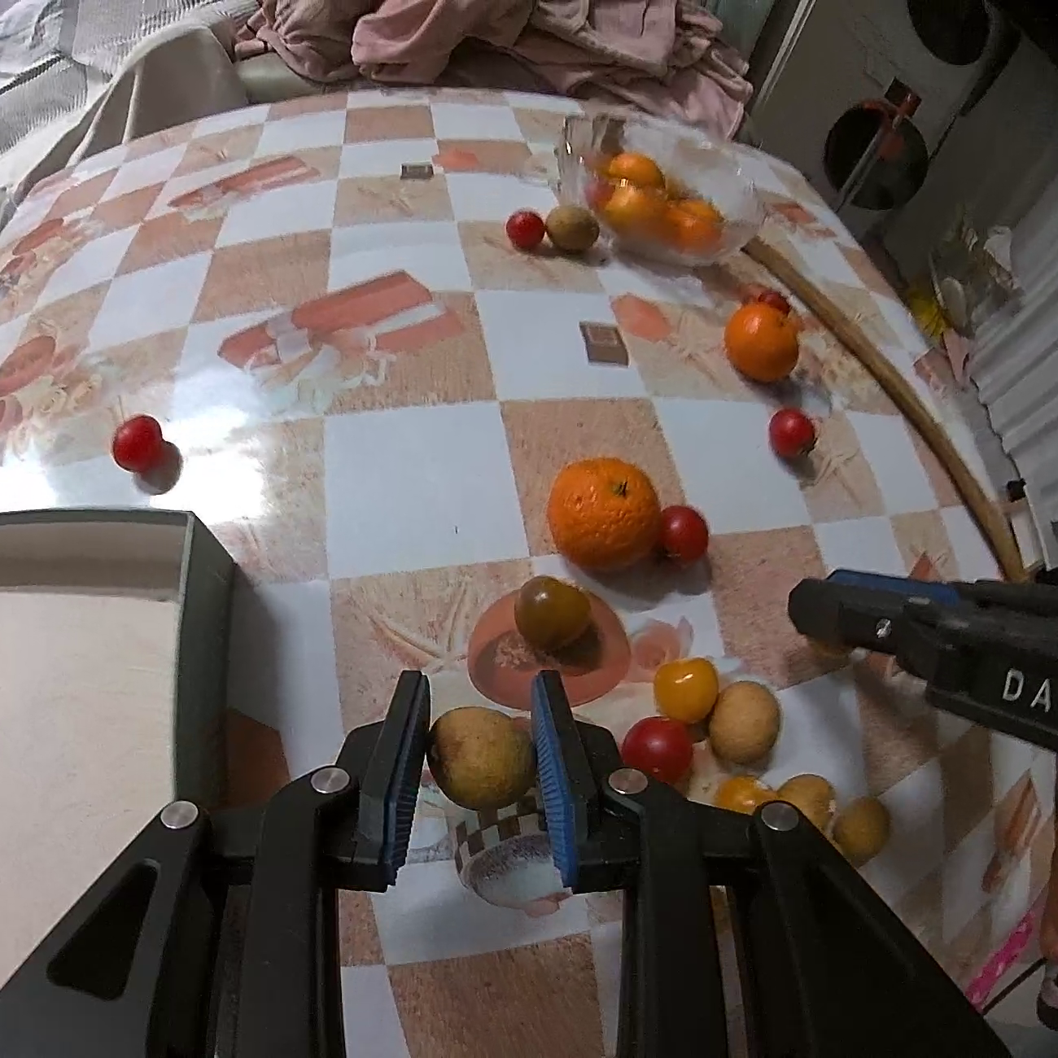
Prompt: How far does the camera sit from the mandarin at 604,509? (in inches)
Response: It's about 6 in away.

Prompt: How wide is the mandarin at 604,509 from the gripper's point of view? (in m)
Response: About 0.03 m.

